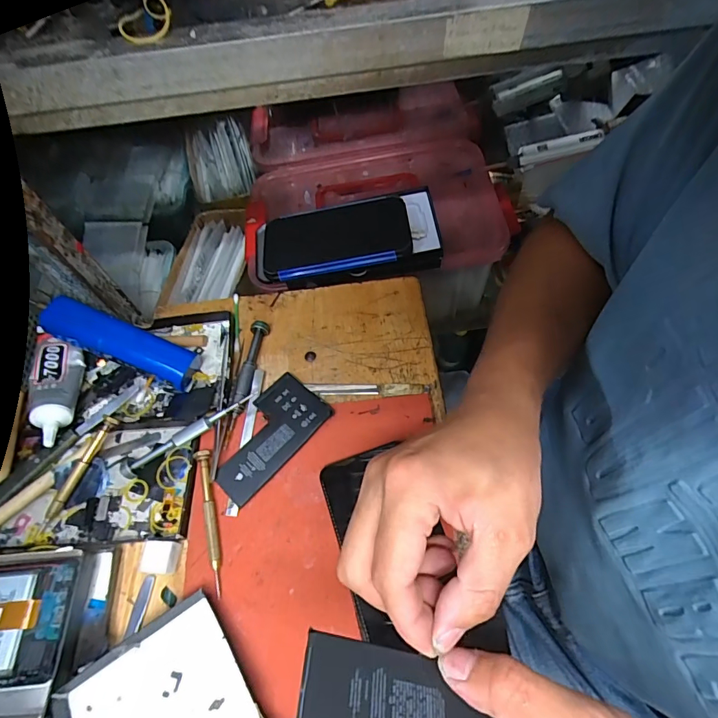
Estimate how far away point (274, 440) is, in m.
0.358
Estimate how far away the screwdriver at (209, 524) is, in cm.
32.9
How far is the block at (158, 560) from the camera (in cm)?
31.9
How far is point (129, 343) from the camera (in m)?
0.361
